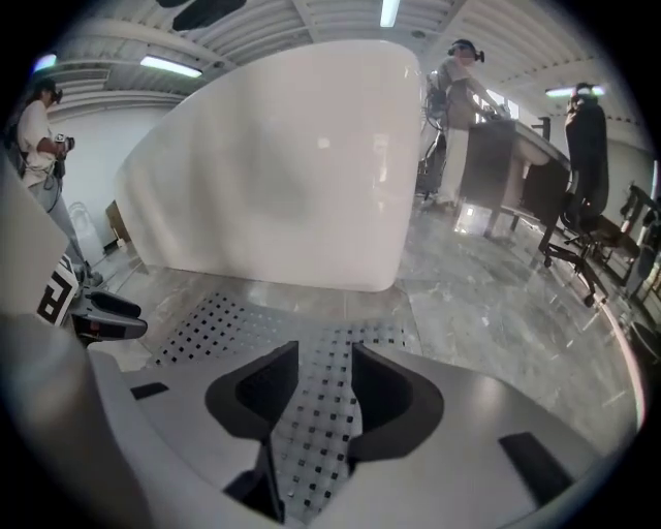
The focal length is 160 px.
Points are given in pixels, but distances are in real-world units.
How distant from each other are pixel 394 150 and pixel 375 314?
0.350m

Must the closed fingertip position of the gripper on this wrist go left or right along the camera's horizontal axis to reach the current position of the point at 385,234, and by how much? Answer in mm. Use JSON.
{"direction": "right", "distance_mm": 136}

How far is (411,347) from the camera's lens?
0.896ft

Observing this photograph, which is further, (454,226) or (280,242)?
(454,226)

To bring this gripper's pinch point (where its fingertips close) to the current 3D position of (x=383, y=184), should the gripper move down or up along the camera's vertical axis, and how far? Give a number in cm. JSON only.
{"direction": "up", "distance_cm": 21.7}

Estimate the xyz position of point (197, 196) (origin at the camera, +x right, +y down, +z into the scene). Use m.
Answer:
(-0.374, -0.203, 0.350)

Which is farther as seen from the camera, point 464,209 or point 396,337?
point 464,209

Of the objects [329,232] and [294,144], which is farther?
[329,232]

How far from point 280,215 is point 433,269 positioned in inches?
20.19

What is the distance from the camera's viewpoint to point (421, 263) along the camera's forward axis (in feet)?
1.678

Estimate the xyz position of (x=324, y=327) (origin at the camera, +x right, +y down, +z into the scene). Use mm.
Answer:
(-6, 132, 331)

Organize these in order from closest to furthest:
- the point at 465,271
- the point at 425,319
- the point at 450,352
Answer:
the point at 450,352 < the point at 425,319 < the point at 465,271

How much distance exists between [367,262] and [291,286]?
221 mm

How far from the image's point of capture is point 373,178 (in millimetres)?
274

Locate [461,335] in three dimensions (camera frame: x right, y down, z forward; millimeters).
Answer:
(305, 156, 275)

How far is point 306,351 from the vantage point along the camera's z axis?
283 mm

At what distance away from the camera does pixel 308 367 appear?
257 mm

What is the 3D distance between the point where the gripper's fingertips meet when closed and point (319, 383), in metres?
0.194

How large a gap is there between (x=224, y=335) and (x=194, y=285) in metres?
0.295

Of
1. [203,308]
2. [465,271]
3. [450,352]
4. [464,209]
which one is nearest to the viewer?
[450,352]

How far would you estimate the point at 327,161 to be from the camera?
26.9cm

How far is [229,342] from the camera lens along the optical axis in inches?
11.49

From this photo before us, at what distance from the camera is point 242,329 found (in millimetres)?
323

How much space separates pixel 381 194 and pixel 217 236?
0.461 m

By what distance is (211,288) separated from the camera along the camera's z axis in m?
0.442

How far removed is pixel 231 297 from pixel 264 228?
224mm

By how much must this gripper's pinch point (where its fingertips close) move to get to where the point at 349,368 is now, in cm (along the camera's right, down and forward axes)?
(4.7, 13.0, 14.6)
